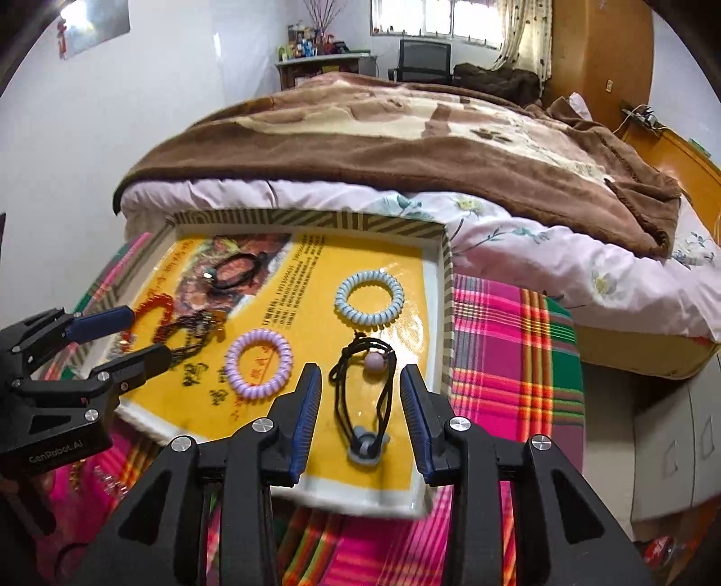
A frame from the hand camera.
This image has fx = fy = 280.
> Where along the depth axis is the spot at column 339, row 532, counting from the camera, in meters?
I'd estimate 0.122m.
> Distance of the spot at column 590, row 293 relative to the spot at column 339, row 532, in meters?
approx 0.464m
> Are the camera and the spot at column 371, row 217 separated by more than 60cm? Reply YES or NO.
NO
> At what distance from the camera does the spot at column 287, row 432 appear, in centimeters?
Somewhere near 7.7cm.
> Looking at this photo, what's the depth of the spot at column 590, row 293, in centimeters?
It's 33.2cm away.
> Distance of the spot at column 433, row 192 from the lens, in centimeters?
42.7cm from the camera.
